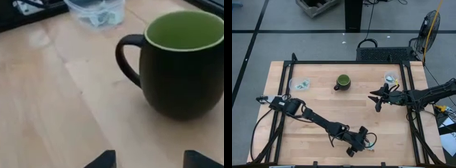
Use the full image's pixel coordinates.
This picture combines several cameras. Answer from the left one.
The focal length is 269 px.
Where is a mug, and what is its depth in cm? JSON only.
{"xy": [185, 59], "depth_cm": 25.5}
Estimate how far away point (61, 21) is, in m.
0.582
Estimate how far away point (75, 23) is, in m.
0.564
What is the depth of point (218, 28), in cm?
28.1
